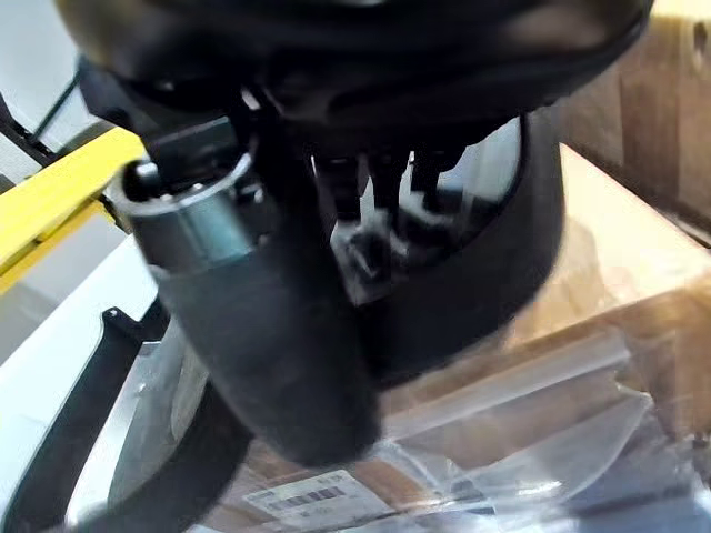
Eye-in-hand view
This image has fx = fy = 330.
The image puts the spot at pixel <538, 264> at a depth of 3.5 inches.
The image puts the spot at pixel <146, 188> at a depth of 2.3 inches.
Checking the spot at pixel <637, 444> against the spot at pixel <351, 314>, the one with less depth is the spot at pixel <351, 314>.
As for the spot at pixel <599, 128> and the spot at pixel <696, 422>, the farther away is the spot at pixel <599, 128>.
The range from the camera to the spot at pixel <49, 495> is 6.5 inches.
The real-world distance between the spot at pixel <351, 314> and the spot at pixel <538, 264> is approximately 2.0 inches.
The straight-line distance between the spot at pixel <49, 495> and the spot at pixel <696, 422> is 11.2 inches.
